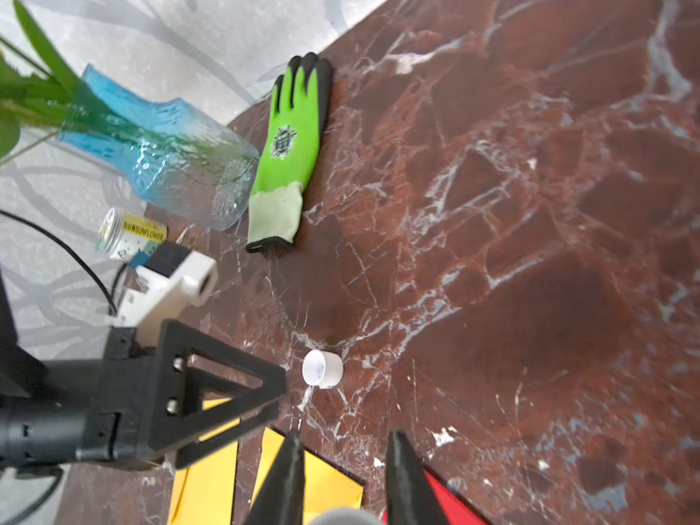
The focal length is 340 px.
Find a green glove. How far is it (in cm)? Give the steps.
Position in the image: (302, 88)
Endpoints: (269, 246), (310, 53)
Size in the image = sqrt((310 - 269)^2 + (246 - 53)^2) = 197 px
Physical size ≈ 23.0 cm
Depth = focal length * physical size / size in the image = 340 * 23.0 / 197 = 39.7 cm
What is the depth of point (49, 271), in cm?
66.1
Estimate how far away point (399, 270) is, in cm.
25.7
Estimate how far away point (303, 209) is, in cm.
36.2
